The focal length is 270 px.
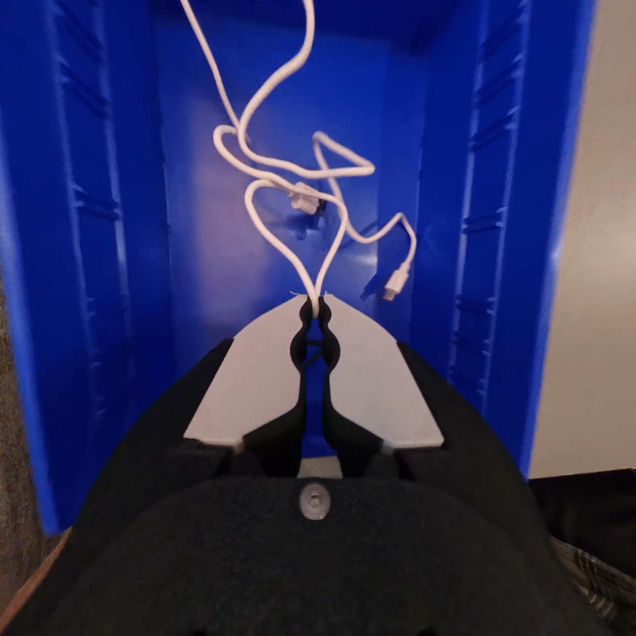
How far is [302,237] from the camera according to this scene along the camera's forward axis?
19.9cm

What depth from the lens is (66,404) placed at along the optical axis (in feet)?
0.360

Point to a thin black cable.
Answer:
(310, 359)

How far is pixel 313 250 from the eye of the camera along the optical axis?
0.660 feet

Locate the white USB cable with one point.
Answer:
(275, 165)

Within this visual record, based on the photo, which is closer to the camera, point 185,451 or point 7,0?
point 185,451

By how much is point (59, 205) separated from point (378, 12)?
0.695 ft

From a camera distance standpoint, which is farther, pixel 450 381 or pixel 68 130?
pixel 450 381

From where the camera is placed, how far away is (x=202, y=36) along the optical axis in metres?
0.161

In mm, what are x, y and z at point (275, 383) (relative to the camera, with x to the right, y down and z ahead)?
(-12, 19, 78)

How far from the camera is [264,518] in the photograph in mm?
47

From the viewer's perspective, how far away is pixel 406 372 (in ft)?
0.271

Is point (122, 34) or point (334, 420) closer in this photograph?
point (334, 420)

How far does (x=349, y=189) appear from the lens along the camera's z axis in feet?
0.651

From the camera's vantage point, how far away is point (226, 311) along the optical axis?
0.199 metres

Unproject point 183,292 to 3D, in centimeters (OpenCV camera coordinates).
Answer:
(-9.8, -1.8, 19.3)

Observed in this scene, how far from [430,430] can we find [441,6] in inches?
9.58

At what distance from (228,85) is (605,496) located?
2.147ft

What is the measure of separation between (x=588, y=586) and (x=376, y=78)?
59.7 cm

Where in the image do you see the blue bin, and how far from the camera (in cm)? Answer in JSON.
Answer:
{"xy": [86, 206], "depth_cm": 11.7}
